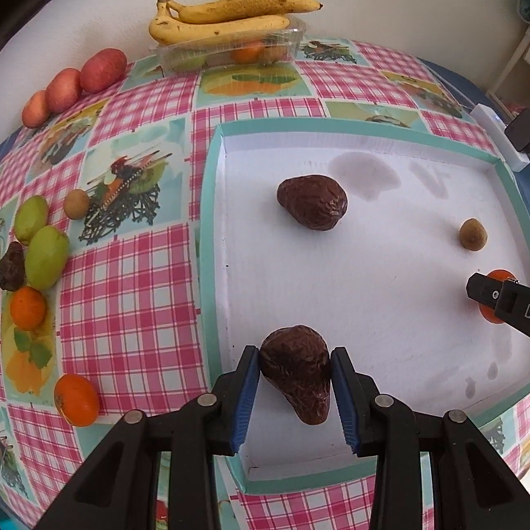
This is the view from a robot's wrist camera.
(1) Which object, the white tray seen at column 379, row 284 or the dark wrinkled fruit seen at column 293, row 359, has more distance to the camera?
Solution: The white tray
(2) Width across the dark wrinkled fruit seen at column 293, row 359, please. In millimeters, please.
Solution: 30 millimeters
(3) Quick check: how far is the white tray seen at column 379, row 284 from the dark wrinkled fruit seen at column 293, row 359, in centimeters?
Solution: 8.1 centimeters
